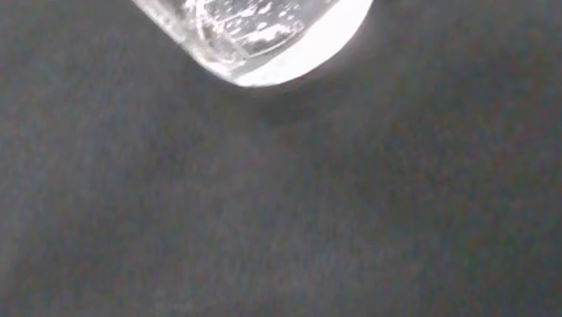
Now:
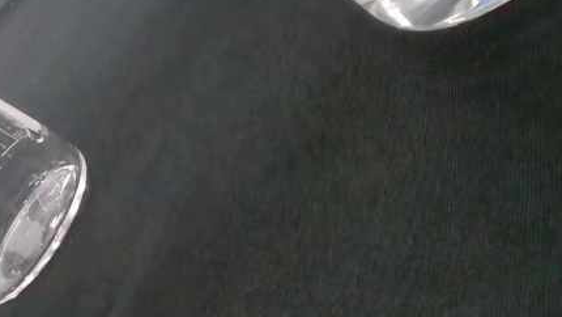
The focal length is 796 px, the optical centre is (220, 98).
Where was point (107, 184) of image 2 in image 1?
out of view
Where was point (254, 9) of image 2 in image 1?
[84, 29]
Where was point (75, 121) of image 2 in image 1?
out of view
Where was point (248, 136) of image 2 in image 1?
[102, 145]
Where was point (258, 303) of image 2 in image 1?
[136, 277]
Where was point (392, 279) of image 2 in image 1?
[240, 263]
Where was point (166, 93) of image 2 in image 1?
[1, 91]
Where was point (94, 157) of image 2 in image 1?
out of view
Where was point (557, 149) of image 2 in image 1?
[339, 186]
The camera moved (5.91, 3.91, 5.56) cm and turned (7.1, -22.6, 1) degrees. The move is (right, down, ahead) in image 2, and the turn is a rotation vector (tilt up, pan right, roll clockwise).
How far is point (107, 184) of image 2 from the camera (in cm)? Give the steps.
In image 1: out of view, so can't triangulate
Estimated depth ≈ 25.9 cm
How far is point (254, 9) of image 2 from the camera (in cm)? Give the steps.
In image 1: (84, 29)
Lens distortion: small
With the camera's turn undone = (84, 29) rotated by (-7.1, 22.6, -1) degrees = (402, 129)
Shift in x = 402 - 254 = 148 px
Pixels from centre = 402 - 220 = 182 px
Depth = (focal length · move right - pixels from centre · move ahead) / shift = (796 · 5.91 - 182 · 5.56) / 148 = (4704.36 - 1011.92) / 148 = 3692.44 / 148 = 24.9 cm
